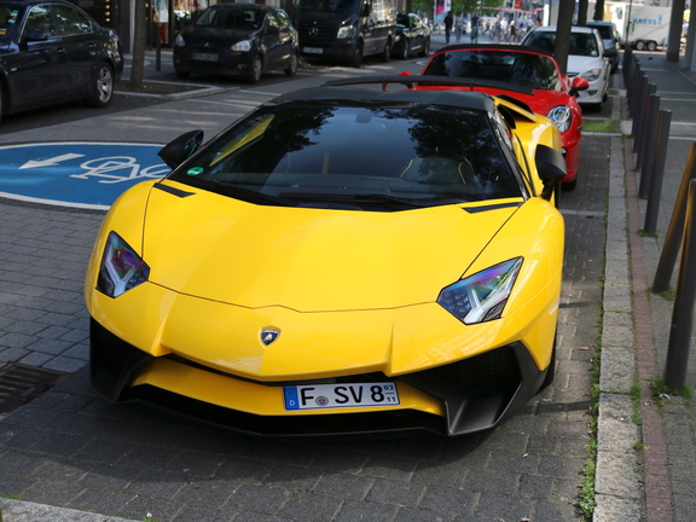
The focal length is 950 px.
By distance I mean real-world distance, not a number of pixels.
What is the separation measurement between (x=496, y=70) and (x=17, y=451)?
9.13 metres

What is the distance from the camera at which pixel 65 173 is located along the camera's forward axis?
385 inches

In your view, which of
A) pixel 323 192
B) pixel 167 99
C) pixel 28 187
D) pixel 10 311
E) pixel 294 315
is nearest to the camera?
pixel 294 315

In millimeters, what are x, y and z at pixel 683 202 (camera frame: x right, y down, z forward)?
(2088, -365, 5897)

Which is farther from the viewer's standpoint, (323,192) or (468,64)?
(468,64)

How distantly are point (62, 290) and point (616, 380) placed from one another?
3.41 m

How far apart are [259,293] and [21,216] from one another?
15.4 ft

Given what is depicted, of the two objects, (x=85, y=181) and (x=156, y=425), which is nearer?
(x=156, y=425)

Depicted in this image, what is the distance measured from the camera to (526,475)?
3.83 metres

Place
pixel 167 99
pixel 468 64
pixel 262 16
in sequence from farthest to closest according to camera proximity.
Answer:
pixel 262 16, pixel 167 99, pixel 468 64

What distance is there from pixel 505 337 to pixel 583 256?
3.80 meters

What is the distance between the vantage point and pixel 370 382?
3.69 meters

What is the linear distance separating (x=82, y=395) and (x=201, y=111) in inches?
449

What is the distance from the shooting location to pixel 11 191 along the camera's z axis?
346 inches

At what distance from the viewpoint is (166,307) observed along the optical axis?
12.6ft

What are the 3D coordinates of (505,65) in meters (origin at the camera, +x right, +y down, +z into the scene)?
(1.98, -2.44, 11.88)

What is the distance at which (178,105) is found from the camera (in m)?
16.0

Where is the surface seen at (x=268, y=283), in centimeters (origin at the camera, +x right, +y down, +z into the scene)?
(-32, 9, 388)

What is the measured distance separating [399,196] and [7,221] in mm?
4305

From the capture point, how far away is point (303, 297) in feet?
12.5

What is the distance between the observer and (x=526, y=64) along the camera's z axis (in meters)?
11.9

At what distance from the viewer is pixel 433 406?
3742mm

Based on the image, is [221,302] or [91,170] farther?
[91,170]
